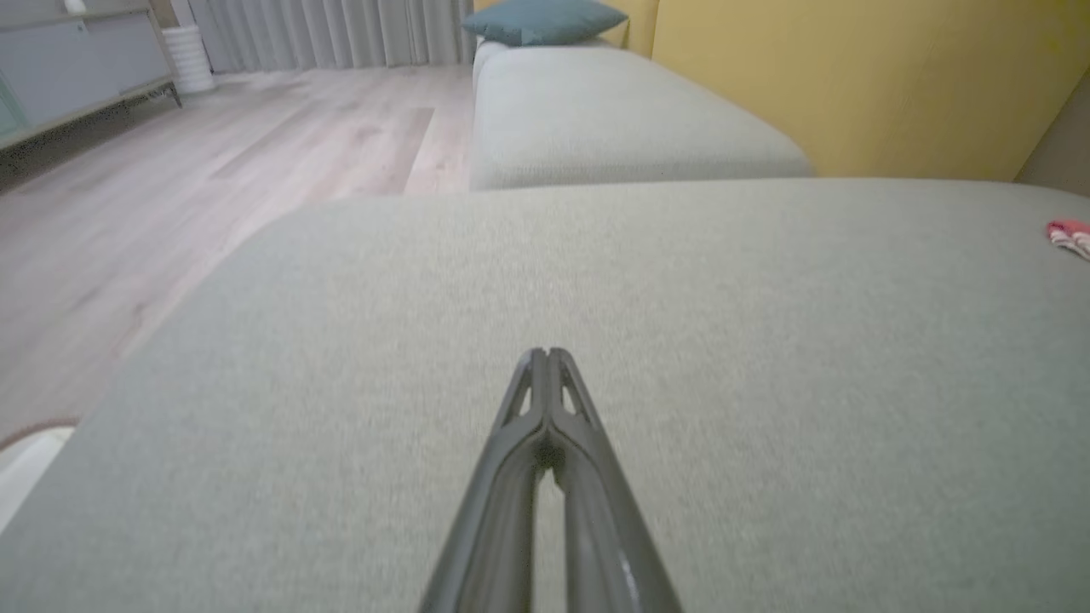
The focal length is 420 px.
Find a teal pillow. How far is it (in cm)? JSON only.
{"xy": [516, 22], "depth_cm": 145.0}
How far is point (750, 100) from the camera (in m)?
0.879
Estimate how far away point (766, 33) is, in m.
0.824
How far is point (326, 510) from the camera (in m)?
0.187
